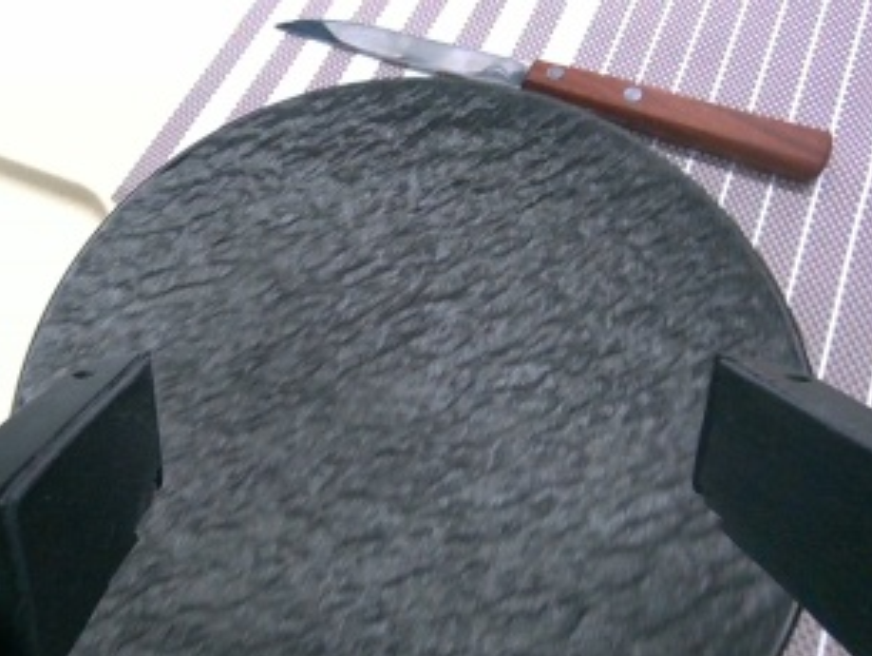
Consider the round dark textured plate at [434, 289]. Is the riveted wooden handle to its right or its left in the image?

right

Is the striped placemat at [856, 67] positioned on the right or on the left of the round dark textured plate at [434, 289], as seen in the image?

right

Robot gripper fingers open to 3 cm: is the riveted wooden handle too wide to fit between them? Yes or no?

no

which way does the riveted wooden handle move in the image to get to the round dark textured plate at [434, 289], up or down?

down

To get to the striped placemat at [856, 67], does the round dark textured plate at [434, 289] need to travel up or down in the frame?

up

